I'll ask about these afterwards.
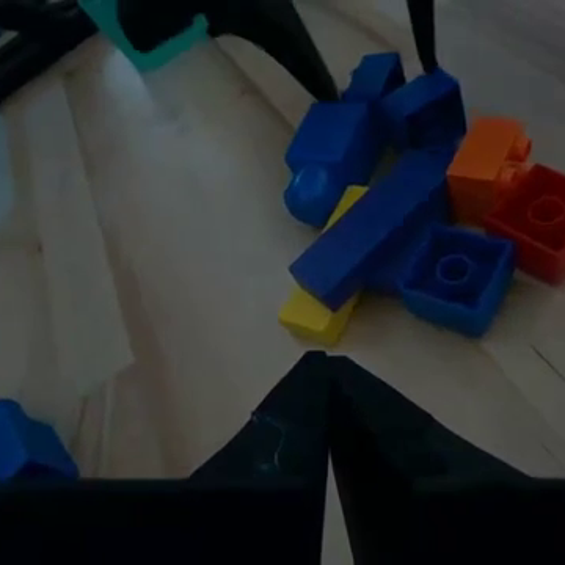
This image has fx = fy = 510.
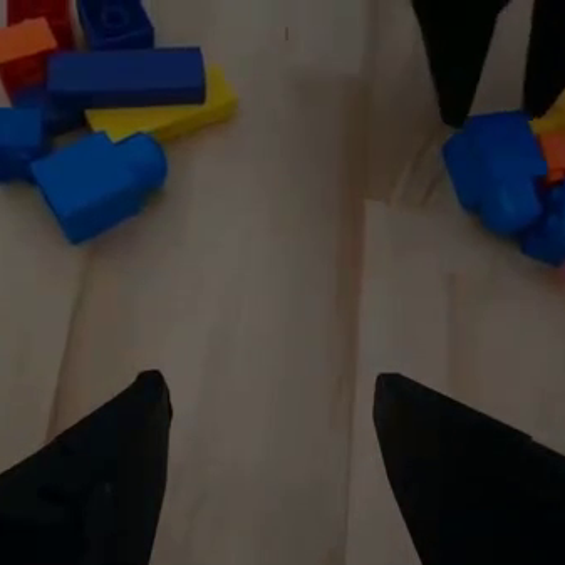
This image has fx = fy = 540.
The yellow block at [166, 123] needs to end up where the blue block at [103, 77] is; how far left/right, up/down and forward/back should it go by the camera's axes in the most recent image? 30 millimeters to the left, 19 millimeters up, 10 millimeters back
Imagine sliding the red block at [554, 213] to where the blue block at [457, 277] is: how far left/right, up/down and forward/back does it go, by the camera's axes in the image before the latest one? 35 millimeters to the left, 23 millimeters down, 4 millimeters forward
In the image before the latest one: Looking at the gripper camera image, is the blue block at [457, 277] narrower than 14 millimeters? No
